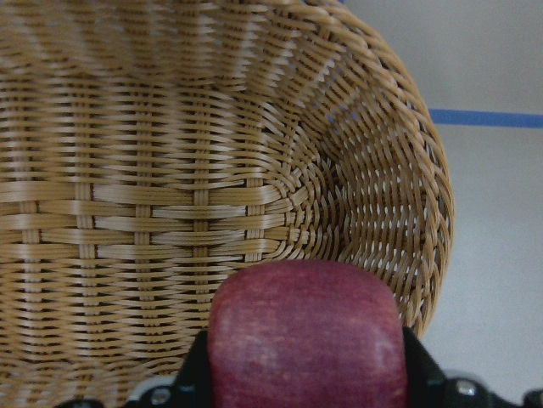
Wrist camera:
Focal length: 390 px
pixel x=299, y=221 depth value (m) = 0.25
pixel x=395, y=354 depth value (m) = 0.13
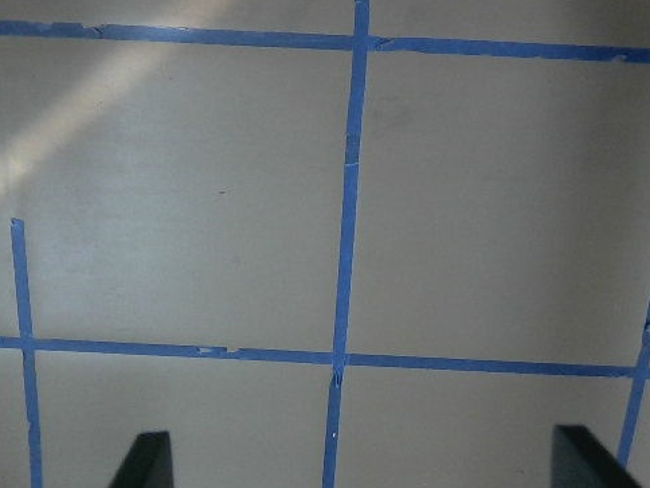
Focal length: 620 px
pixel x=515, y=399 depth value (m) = 0.50
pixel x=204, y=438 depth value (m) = 0.51
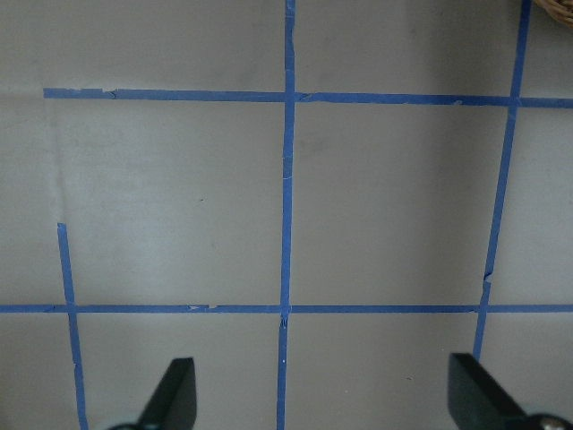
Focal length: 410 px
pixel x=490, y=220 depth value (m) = 0.47
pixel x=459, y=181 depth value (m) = 0.45
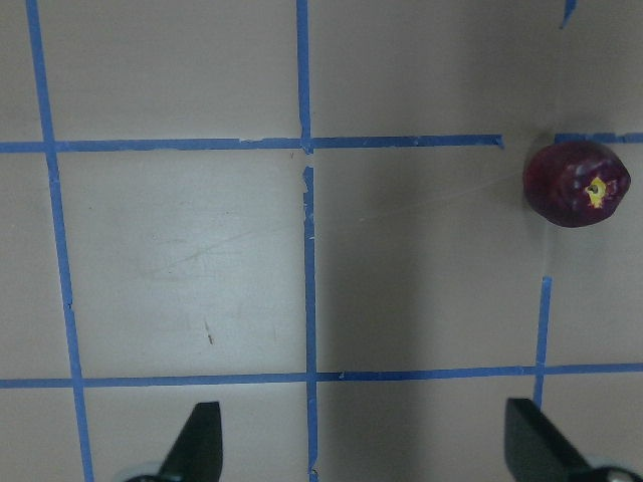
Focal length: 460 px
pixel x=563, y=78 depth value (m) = 0.43
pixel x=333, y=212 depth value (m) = 0.45
